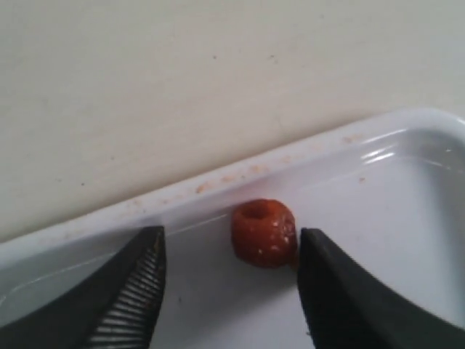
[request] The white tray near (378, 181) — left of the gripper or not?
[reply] nope
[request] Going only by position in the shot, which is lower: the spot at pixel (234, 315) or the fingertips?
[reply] the spot at pixel (234, 315)
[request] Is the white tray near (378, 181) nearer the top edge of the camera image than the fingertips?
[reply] yep
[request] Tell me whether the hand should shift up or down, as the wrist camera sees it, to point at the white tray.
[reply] up
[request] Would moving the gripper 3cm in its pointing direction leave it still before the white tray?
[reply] nope
